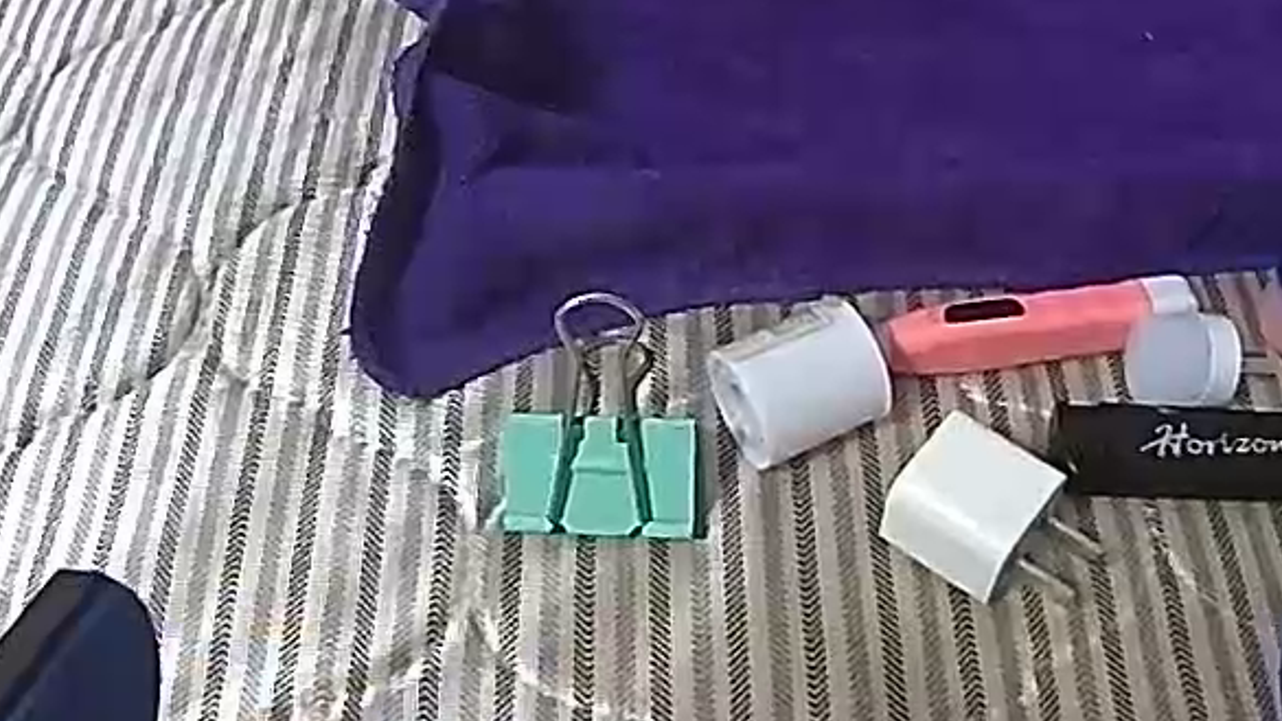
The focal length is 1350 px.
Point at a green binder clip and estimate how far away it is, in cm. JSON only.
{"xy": [605, 461], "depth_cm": 28.0}
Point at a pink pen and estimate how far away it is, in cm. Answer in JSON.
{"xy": [1055, 323], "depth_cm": 30.6}
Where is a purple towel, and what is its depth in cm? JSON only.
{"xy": [763, 16], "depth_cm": 39.3}
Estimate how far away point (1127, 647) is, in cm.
26.4
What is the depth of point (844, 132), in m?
0.361
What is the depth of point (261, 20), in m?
0.399
